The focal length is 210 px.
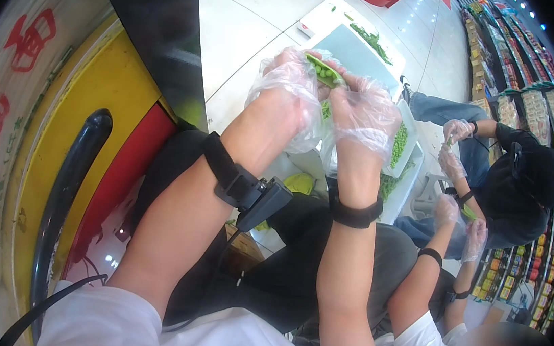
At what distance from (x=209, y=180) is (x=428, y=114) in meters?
1.104

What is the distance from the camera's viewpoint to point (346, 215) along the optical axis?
8.64 inches

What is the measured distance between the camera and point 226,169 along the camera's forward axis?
0.185 meters

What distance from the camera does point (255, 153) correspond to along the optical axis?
190mm

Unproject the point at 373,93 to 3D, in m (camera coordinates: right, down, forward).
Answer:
(0.097, -0.080, 0.182)

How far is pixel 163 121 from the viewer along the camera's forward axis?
20.6cm

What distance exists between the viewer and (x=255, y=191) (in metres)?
0.218

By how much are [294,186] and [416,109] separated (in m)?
0.768

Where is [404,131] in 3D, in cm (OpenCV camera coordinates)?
(58.0, -19.7, 79.9)

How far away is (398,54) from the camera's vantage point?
98.2 cm

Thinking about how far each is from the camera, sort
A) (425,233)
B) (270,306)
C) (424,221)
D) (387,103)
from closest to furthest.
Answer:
(387,103)
(270,306)
(425,233)
(424,221)

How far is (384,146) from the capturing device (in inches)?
7.40

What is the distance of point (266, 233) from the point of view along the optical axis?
0.813m

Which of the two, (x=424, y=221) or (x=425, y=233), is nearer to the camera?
(x=425, y=233)

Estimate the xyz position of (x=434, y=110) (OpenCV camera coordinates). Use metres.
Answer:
(0.798, -0.328, 0.786)

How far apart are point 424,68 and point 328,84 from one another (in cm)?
150.1

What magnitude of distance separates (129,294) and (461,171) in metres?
0.889

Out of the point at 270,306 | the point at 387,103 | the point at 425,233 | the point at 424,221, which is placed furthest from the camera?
the point at 424,221

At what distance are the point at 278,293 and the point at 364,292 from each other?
163mm

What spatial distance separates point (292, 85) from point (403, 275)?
1.321ft

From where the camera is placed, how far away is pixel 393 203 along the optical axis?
827 mm
